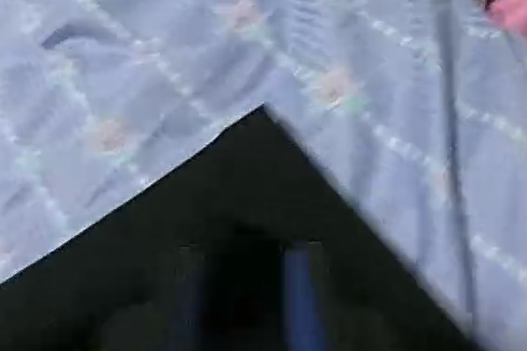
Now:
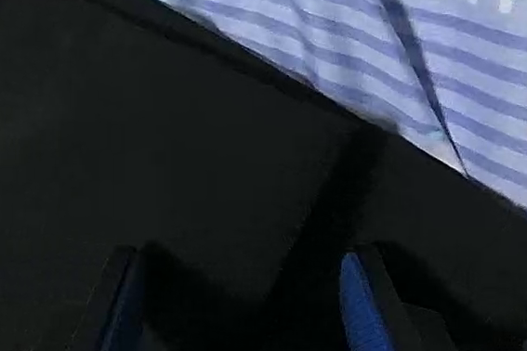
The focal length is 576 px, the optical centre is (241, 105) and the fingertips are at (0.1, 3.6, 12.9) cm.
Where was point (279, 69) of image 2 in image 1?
[398, 257]
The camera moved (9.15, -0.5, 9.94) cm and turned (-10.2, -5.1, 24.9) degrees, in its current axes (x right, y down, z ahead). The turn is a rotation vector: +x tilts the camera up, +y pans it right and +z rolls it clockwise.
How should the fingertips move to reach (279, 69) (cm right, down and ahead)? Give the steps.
In image 1: (398, 257)
Lens distortion: too large to triangulate
Depth by eye ≈ 12.7 cm
Right of the camera = (x - centre x) * depth / focal length = (279 - 241) * 12.7 / 576 = 0.8 cm
Down from the camera = (y - centre y) * depth / focal length = (69 - 105) * 12.7 / 576 = -0.8 cm
Offset = (right, down, depth) - fingertips = (0.8, -0.8, 12.7) - (0.1, 3.6, 12.9) = (0.7, -4.4, -0.2) cm
If I closed now, would that point be between the fingertips? no
